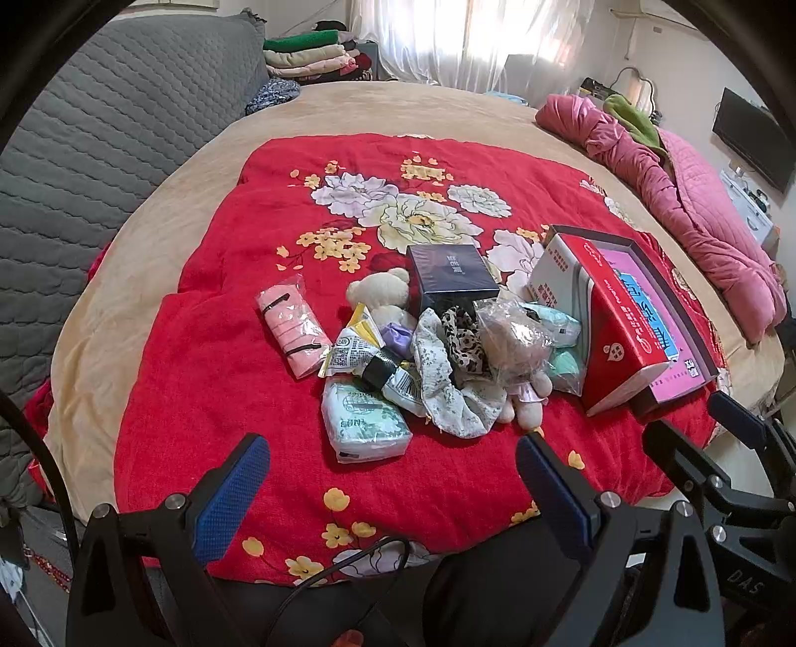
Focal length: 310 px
Scanning the image left to right, which of the pink pack seen at (292, 326) or the bagged plush toy would the arm reach last? -> the bagged plush toy
If the bagged plush toy stays put and the pink pack seen at (292, 326) is nudged sideways toward it, is the pink pack seen at (292, 326) nudged right or left? -> right
To drag a selection box from the center of the green tissue pack seen at (363, 423) to the center of the cream teddy bear in top-origin pixel coordinates, would the y displacement be negative or positive? -> negative
